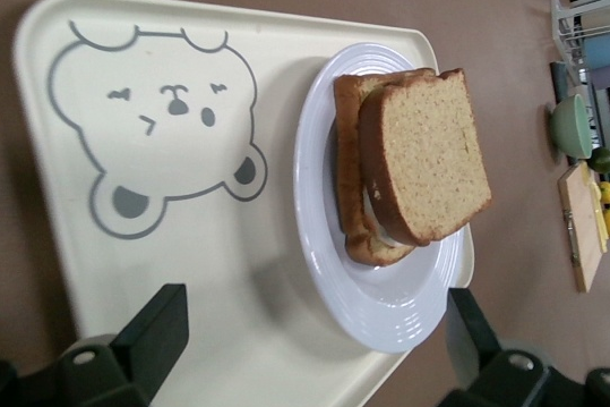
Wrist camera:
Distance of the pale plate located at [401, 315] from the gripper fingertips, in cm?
17.3 centimetres

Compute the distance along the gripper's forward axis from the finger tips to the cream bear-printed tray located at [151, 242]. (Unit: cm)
4.4 centimetres

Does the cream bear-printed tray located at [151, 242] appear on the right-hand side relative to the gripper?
no

